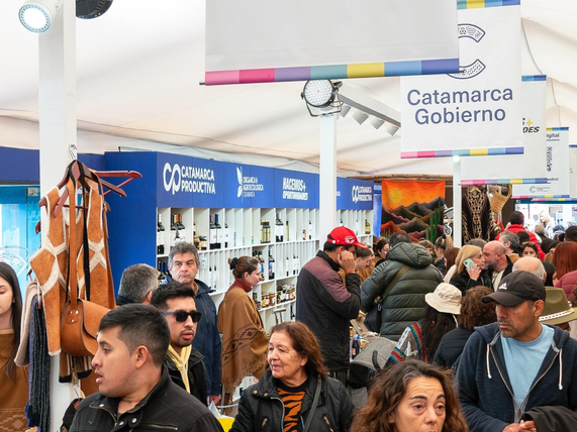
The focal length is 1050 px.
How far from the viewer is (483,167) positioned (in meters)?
11.5

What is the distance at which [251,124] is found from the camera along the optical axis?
1252 centimetres

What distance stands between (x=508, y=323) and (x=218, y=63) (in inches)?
66.0

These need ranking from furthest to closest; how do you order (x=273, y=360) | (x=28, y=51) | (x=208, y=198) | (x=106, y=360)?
1. (x=208, y=198)
2. (x=28, y=51)
3. (x=273, y=360)
4. (x=106, y=360)

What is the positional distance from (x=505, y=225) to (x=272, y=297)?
18.9ft

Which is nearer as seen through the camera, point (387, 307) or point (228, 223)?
point (387, 307)

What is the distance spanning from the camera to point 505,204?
1911 cm

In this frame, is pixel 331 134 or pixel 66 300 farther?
pixel 331 134

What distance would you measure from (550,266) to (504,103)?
149 inches

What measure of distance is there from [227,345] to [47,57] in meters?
4.10

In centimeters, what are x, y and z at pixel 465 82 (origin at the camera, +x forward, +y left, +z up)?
(828, -139, 104)

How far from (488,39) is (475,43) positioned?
0.11 m

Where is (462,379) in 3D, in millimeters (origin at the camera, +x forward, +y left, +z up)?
(4508, -752, -707)

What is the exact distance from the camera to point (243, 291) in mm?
8328

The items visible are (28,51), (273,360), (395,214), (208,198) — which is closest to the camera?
(273,360)

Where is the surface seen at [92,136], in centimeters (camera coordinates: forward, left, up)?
(1006, 186, 75)

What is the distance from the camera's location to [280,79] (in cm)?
366

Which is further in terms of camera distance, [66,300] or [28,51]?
[28,51]

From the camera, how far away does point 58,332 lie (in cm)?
431

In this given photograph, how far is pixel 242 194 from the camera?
11.9 metres

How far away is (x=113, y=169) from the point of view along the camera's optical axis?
29.7 ft

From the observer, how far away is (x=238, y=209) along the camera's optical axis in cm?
1284

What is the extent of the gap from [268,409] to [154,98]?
18.4 ft
